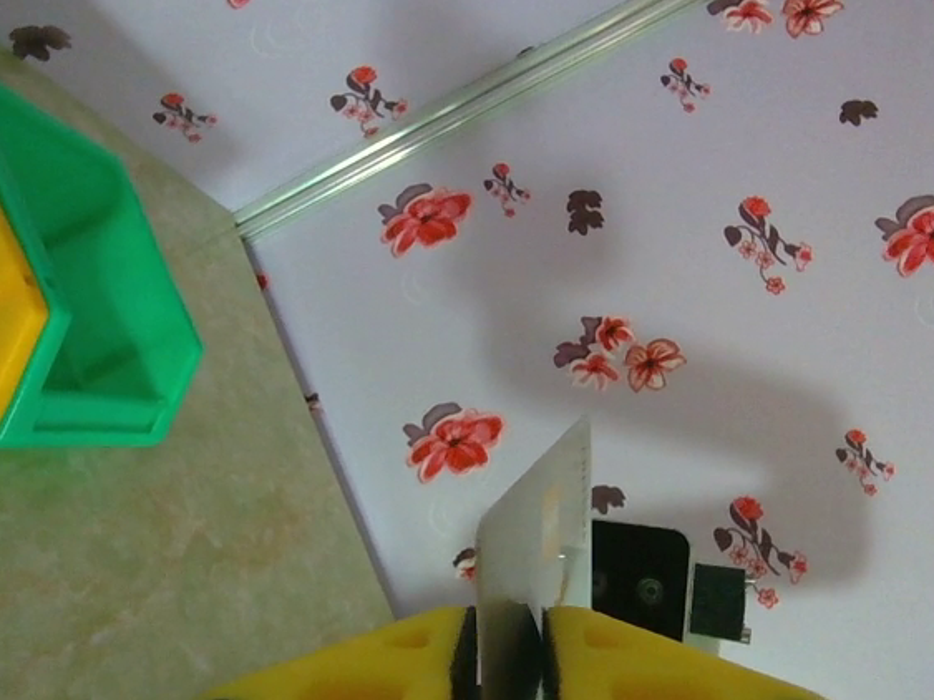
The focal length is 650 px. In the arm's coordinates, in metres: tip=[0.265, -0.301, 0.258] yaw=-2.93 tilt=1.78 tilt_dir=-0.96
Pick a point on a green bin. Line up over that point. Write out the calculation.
Green bin: pixel (88, 330)
Going straight down, the gripper lands at: (508, 598)
Error right in the image ~ -0.168 m
Error up in the image ~ 0.305 m
Image right, in the arm's axes = (cos(yaw), sin(yaw)) = (cos(-2.93), sin(-2.93)) = (-0.978, -0.210)
Image up, in the arm's axes = (-sin(yaw), cos(yaw)) = (0.210, -0.978)
Move = error right * image right + error up * image up = -0.168 * (-0.978, -0.210) + 0.305 * (0.210, -0.978) = (0.228, -0.263) m
New position = tip + move = (0.265, -0.301) + (0.228, -0.263) = (0.493, -0.564) m
Length of the move = sqrt(0.228**2 + (-0.263)**2) = 0.348 m
Lined up already (within 0.02 m)? 0.348 >= 0.02, so no
